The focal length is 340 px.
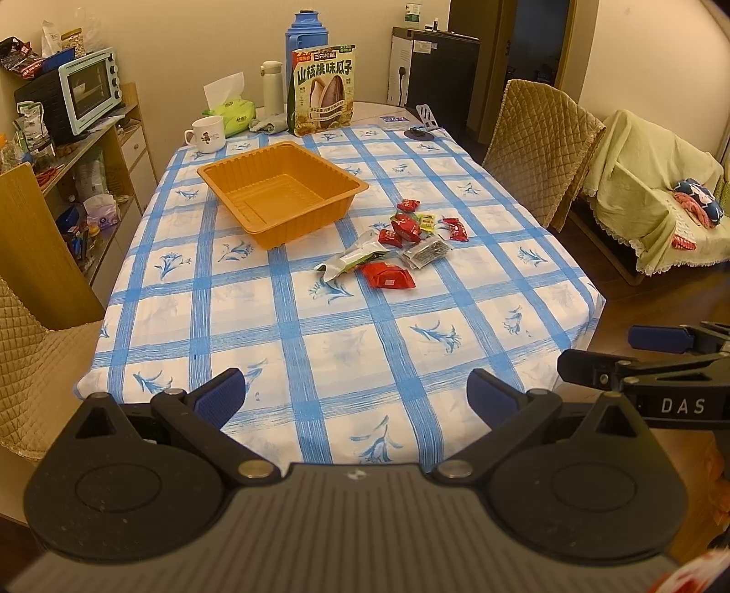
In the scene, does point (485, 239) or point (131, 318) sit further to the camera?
point (485, 239)

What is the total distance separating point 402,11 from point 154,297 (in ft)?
5.023

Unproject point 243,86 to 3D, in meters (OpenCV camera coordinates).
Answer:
(-0.330, -0.590, 0.832)

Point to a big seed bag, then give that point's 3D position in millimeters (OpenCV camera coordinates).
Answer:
(323, 89), at (-85, -522, 784)

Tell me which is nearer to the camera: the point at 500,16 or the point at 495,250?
the point at 495,250

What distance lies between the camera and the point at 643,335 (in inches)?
7.24

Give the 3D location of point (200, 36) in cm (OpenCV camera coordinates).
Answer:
(-67.5, -109.8, 106.1)

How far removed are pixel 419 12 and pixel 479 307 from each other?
4.646 feet

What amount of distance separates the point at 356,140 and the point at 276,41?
33.41 inches

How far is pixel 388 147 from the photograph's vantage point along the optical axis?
81.0cm

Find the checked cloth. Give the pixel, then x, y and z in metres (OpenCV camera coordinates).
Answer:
[273,319], at (-0.104, 0.040, 0.419)

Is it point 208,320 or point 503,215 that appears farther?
point 503,215

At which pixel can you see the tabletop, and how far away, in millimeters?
[319,365], 377 millimeters

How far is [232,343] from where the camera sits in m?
0.390

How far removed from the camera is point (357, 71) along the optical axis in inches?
53.51

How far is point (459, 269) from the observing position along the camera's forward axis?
0.501 metres

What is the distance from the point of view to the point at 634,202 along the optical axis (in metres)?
1.464

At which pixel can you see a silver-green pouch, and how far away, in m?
(351,260), 0.469 m

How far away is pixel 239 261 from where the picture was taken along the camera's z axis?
0.493 metres

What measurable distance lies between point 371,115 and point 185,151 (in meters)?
0.586

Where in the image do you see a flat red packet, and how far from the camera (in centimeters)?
(388, 275), 45.4 centimeters

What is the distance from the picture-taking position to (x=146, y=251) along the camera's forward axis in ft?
1.654

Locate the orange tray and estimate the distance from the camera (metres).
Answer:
(282, 196), 0.620 metres
